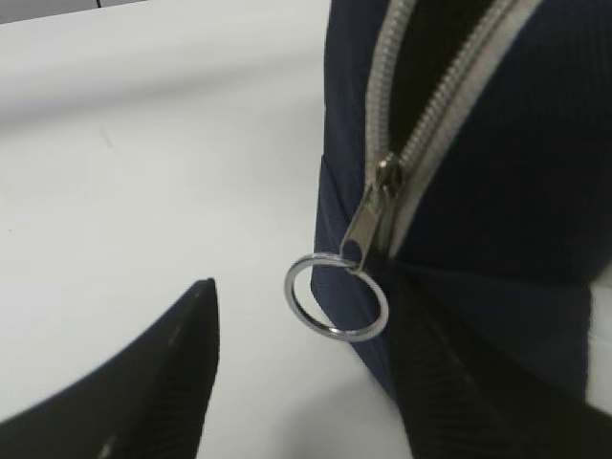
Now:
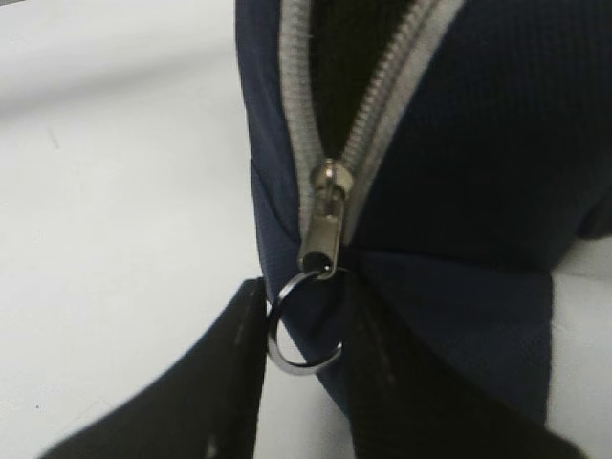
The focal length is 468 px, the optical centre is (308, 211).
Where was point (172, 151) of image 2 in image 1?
[211, 159]
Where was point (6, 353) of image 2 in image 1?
[52, 335]
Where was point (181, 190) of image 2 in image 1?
[219, 195]
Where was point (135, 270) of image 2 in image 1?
[175, 266]
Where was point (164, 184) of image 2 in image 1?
[204, 188]
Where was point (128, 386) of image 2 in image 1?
hidden
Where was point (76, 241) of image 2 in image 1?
[119, 236]
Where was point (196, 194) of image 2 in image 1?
[233, 199]
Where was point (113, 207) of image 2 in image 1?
[155, 207]
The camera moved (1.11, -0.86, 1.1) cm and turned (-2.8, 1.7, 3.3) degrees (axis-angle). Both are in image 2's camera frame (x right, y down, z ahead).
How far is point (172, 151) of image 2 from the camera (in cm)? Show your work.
Same point in image 1: (211, 159)
Lens distortion: small
Without the rotation = (211, 159) rotated by (2.8, -1.7, -3.3) degrees = (192, 141)
Shift in x = 192 - 172 = 20 px
Pixels from centre = 192 - 308 = -116 px
Depth = (focal length * move right - pixels from centre * move ahead) / shift = (468 * 1.11 - (-116) * 1.1) / 20 = (519.48 - (-127.6)) / 20 = 647.08 / 20 = 32.4 cm
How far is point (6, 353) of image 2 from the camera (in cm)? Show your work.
Same point in image 1: (52, 335)
Lens distortion: small
Without the rotation = (52, 335) rotated by (2.8, -1.7, -3.3) degrees = (44, 328)
Shift in x = 44 - 6 = 38 px
Pixels from centre = 44 - 308 = -264 px
Depth = (focal length * move right - pixels from centre * move ahead) / shift = (468 * 1.11 - (-264) * 1.1) / 38 = (519.48 - (-290.4)) / 38 = 809.88 / 38 = 21.3 cm
